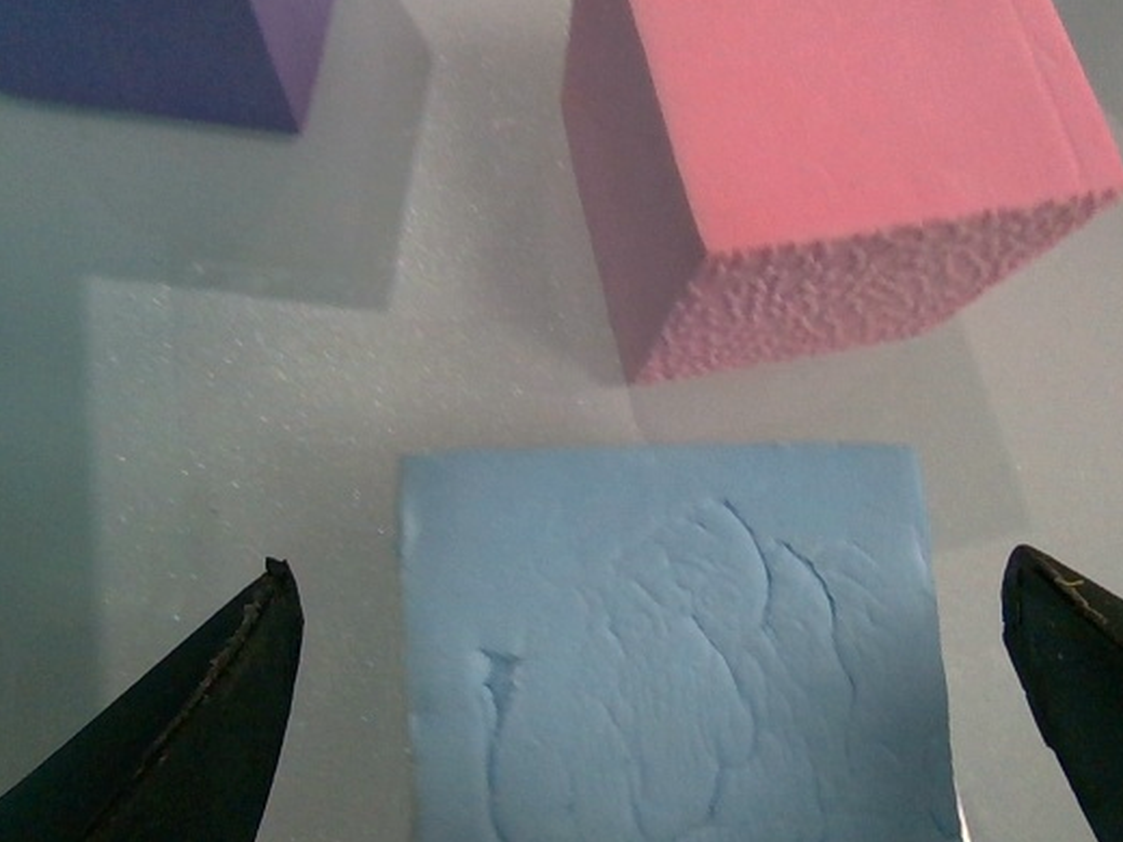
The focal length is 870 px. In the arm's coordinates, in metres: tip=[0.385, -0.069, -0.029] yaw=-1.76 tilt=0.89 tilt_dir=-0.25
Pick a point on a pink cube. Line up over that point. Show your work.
Pink cube: at (832, 83)
Going straight down, the gripper lands at: (625, 557)
Offset right in the image ≈ 0.026 m
Offset up in the image ≈ 0.060 m
Image right, in the arm's axes = (cos(yaw), sin(yaw)) = (cos(-1.76), sin(-1.76)) = (-0.188, -0.982)
Image up, in the arm's axes = (-sin(yaw), cos(yaw)) = (0.982, -0.188)
Move = offset right × image right + offset up × image up = 0.026 × (-0.188, -0.982) + 0.060 × (0.982, -0.188) = (0.054, -0.037) m
New position = tip + move = (0.385, -0.069) + (0.054, -0.037) = (0.439, -0.106) m
Length of the move = √(0.054² + (-0.037)²) = 0.065 m
Lined up already (within 0.02 m)? 0.065 ≥ 0.02, so no
